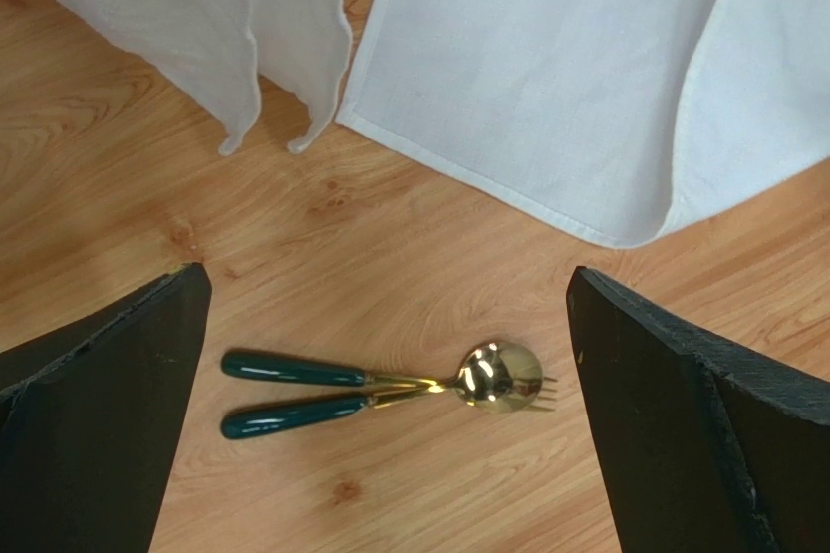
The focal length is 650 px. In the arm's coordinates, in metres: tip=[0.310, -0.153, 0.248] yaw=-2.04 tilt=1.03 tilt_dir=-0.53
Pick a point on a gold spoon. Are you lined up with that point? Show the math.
Gold spoon: at (498, 382)
Going straight down, the gripper lands at: (354, 292)
Offset right in the image ≈ 0.085 m
Offset up in the image ≈ -0.051 m
Image right, in the arm's axes = (cos(yaw), sin(yaw)) = (cos(-2.04), sin(-2.04)) = (-0.452, -0.892)
Image up, in the arm's axes = (-sin(yaw), cos(yaw)) = (0.892, -0.452)
Move = offset right × image right + offset up × image up = 0.085 × (-0.452, -0.892) + (-0.051) × (0.892, -0.452) = (-0.084, -0.053) m
New position = tip + move = (0.310, -0.153) + (-0.084, -0.053) = (0.226, -0.206) m
Distance to move = √((-0.084)² + (-0.053)²) = 0.099 m
Lined up (within 0.02 m)? 0.099 ≥ 0.02, so no
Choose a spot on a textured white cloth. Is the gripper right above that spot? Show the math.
Textured white cloth: at (676, 8)
Going straight down, the gripper lands at: (354, 292)
Offset right in the image ≈ 0.209 m
Offset up in the image ≈ 0.187 m
Image right, in the arm's axes = (cos(yaw), sin(yaw)) = (cos(-2.04), sin(-2.04)) = (-0.452, -0.892)
Image up, in the arm's axes = (-sin(yaw), cos(yaw)) = (0.892, -0.452)
Move = offset right × image right + offset up × image up = 0.209 × (-0.452, -0.892) + 0.187 × (0.892, -0.452) = (0.072, -0.271) m
New position = tip + move = (0.310, -0.153) + (0.072, -0.271) = (0.382, -0.424) m
Distance to move = √(0.072² + (-0.271)²) = 0.280 m
Lined up (within 0.02 m)? 0.280 ≥ 0.02, so no
